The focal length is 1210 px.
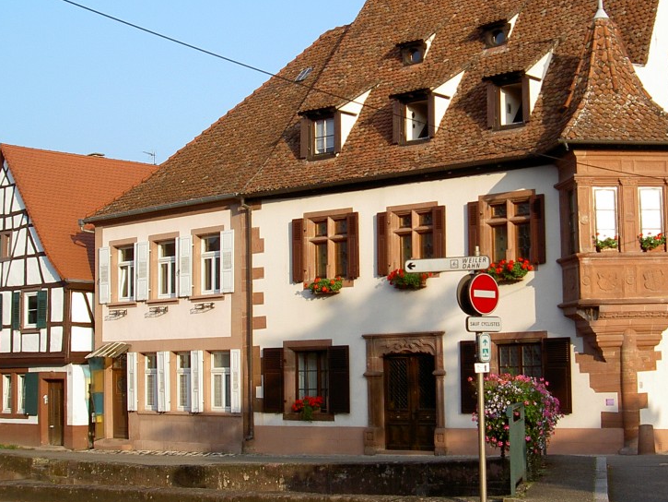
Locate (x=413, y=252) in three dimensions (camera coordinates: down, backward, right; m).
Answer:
(0.03, -25.58, 1.68)

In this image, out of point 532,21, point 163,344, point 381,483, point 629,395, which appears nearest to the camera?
point 381,483

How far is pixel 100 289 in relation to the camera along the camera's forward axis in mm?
33227

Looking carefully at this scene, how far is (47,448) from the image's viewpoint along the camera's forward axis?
33.5 meters

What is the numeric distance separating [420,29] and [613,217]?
28.4ft

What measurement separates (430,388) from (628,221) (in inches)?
225

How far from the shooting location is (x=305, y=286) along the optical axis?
27363mm

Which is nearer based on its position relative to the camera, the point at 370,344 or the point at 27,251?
the point at 370,344

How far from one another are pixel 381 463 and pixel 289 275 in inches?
450

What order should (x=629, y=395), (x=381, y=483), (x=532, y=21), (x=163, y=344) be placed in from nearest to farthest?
(x=381, y=483) < (x=629, y=395) < (x=532, y=21) < (x=163, y=344)

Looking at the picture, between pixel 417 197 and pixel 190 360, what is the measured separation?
326 inches

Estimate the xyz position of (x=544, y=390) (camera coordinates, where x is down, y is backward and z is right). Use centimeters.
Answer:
(186, -1603, 280)

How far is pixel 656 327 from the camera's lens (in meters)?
22.1

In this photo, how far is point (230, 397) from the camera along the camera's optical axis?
95.4 feet

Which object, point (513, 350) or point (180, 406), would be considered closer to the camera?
point (513, 350)

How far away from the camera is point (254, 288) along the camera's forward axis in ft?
93.2

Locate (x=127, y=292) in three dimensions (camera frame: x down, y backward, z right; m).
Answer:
(1.10, -32.79, -5.55)

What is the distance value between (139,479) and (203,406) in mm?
11190

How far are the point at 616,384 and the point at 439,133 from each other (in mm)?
6658

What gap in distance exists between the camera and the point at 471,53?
2679 centimetres

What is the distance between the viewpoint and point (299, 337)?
27446 millimetres

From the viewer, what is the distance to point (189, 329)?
3032cm
